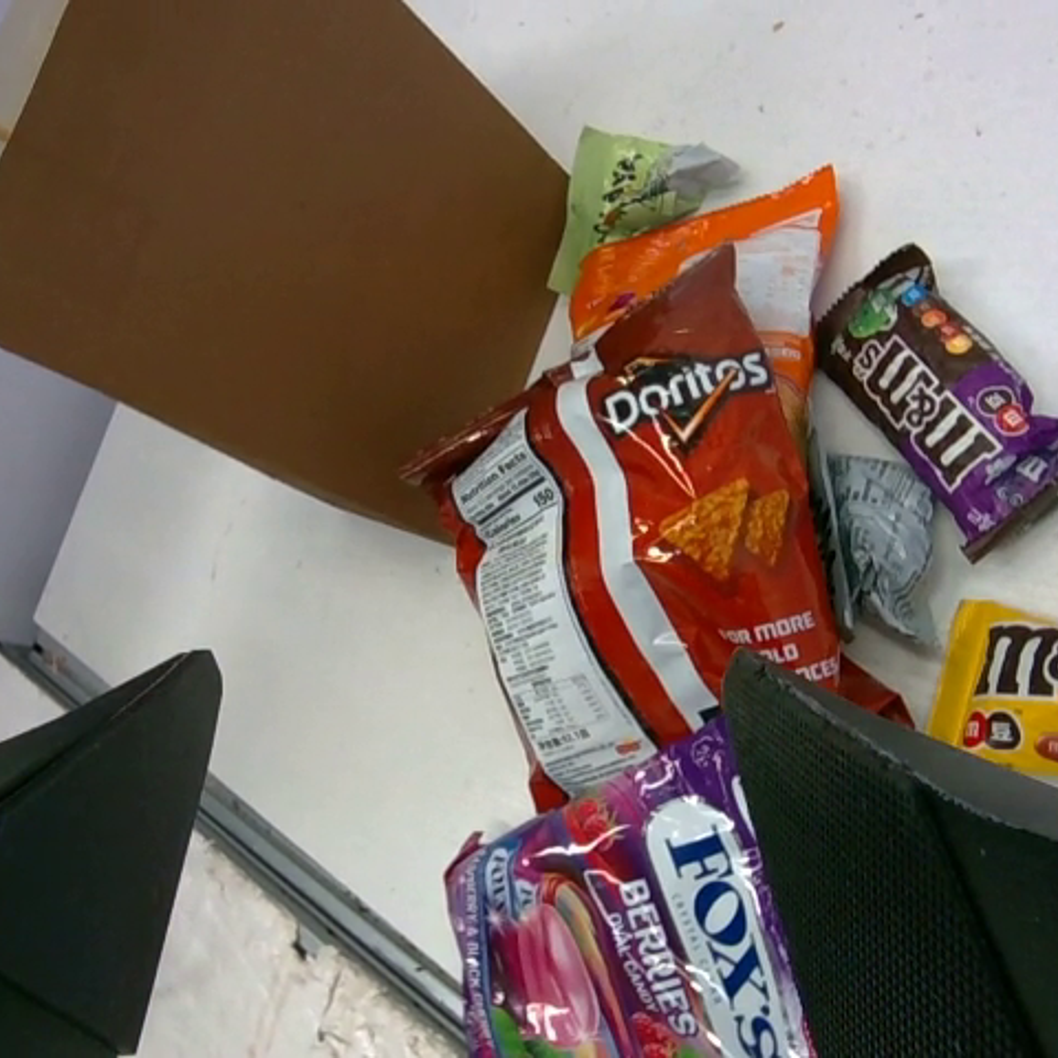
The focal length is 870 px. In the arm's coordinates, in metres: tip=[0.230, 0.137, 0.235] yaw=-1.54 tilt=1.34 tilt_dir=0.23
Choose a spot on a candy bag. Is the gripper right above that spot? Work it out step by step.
Candy bag: pixel (620, 935)
Going straight down, the gripper lands at: (880, 773)
Gap right in the image ≈ -0.089 m
Gap up in the image ≈ -0.053 m
Image right, in the arm's axes = (cos(yaw), sin(yaw)) = (cos(-1.54), sin(-1.54)) = (0.031, -1.000)
Image up, in the arm's axes = (-sin(yaw), cos(yaw)) = (1.000, 0.031)
Move = gap right × image right + gap up × image up = -0.089 × (0.031, -1.000) + (-0.053) × (1.000, 0.031) = (-0.056, 0.087) m
New position = tip + move = (0.230, 0.137) + (-0.056, 0.087) = (0.174, 0.224) m
Distance to move = √((-0.056)² + 0.087²) = 0.103 m
Lined up (within 0.02 m)? 0.103 ≥ 0.02, so no
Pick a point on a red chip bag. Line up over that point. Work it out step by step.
Red chip bag: pixel (624, 505)
Going straight down, the gripper lands at: (880, 773)
Gap right in the image ≈ -0.050 m
Gap up in the image ≈ 0.093 m
Image right, in the arm's axes = (cos(yaw), sin(yaw)) = (cos(-1.54), sin(-1.54)) = (0.031, -1.000)
Image up, in the arm's axes = (-sin(yaw), cos(yaw)) = (1.000, 0.031)
Move = gap right × image right + gap up × image up = -0.050 × (0.031, -1.000) + 0.093 × (1.000, 0.031) = (0.091, 0.053) m
New position = tip + move = (0.230, 0.137) + (0.091, 0.053) = (0.321, 0.190) m
Distance to move = √(0.091² + 0.053²) = 0.105 m
Lined up already (within 0.02 m)? 0.105 ≥ 0.02, so no
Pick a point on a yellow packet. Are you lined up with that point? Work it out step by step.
Yellow packet: pixel (1041, 699)
Going straight down, the gripper lands at: (880, 773)
Gap right in the image ≈ 0.058 m
Gap up in the image ≈ 0.014 m
Image right, in the arm's axes = (cos(yaw), sin(yaw)) = (cos(-1.54), sin(-1.54)) = (0.031, -1.000)
Image up, in the arm's axes = (-sin(yaw), cos(yaw)) = (1.000, 0.031)
Move = gap right × image right + gap up × image up = 0.058 × (0.031, -1.000) + 0.014 × (1.000, 0.031) = (0.016, -0.058) m
New position = tip + move = (0.230, 0.137) + (0.016, -0.058) = (0.246, 0.079) m
Distance to move = √(0.016² + (-0.058)²) = 0.060 m
Lined up (within 0.02 m)? 0.060 ≥ 0.02, so no
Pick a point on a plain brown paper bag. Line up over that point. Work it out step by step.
Plain brown paper bag: pixel (267, 221)
Going straight down, the gripper lands at: (880, 773)
Gap right in the image ≈ -0.144 m
Gap up in the image ≈ 0.210 m
Image right, in the arm's axes = (cos(yaw), sin(yaw)) = (cos(-1.54), sin(-1.54)) = (0.031, -1.000)
Image up, in the arm's axes = (-sin(yaw), cos(yaw)) = (1.000, 0.031)
Move = gap right × image right + gap up × image up = -0.144 × (0.031, -1.000) + 0.210 × (1.000, 0.031) = (0.206, 0.151) m
New position = tip + move = (0.230, 0.137) + (0.206, 0.151) = (0.436, 0.288) m
Distance to move = √(0.206² + 0.151²) = 0.255 m
Lined up already (within 0.02 m)? 0.255 ≥ 0.02, so no
